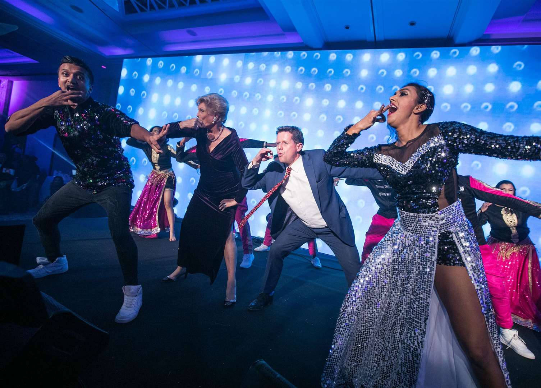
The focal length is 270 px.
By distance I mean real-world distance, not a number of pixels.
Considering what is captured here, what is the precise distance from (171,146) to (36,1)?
417 cm

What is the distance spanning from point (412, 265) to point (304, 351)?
1031 mm

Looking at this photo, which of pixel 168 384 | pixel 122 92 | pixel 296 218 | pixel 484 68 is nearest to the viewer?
pixel 168 384

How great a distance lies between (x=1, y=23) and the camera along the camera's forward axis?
593 cm

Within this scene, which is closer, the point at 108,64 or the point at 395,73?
the point at 395,73

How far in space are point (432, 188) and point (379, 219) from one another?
6.61 ft

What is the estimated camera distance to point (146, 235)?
5047 mm

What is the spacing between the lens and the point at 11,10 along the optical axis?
5574 millimetres

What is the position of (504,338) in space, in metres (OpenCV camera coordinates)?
(1.97, 1.21, 2.29)

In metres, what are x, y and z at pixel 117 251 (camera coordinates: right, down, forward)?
(-1.18, 0.44, 2.10)

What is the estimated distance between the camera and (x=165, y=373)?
1.57 m

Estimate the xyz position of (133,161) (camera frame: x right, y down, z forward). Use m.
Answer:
(-3.57, -0.84, 7.07)

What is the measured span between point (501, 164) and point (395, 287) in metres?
3.98

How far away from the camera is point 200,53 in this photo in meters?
6.75

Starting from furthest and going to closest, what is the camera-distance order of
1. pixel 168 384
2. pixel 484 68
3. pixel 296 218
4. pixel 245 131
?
pixel 245 131 → pixel 484 68 → pixel 296 218 → pixel 168 384

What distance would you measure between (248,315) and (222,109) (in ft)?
6.35

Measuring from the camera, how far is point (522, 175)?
159 inches

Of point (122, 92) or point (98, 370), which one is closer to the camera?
point (98, 370)

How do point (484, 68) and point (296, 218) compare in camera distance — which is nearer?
point (296, 218)

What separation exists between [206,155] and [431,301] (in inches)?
84.7

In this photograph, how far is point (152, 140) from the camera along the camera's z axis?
5.98 feet

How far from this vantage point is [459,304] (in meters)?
1.30

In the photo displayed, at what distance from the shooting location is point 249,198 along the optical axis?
5.87 meters
